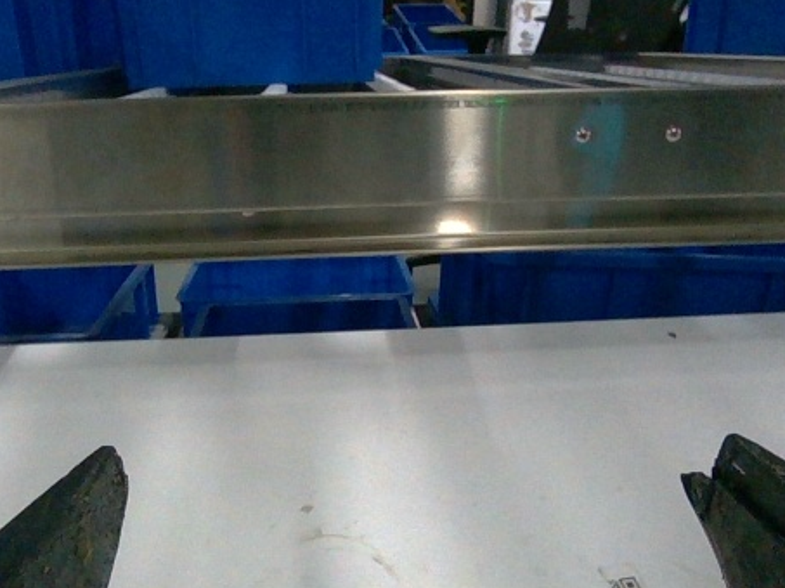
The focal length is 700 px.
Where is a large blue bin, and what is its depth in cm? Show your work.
Location: (222, 11)
Endpoints: (118, 13), (380, 5)
Size in pixels = √((380 − 118)² + (13 − 5)²) = 262 px
Real size ≈ 31.1 cm
Depth = focal length × real size ÷ size in pixels = 700 × 31.1 ÷ 262 = 83.1 cm
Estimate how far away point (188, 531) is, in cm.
35.5
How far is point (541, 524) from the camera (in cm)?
36.0
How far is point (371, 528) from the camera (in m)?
0.357
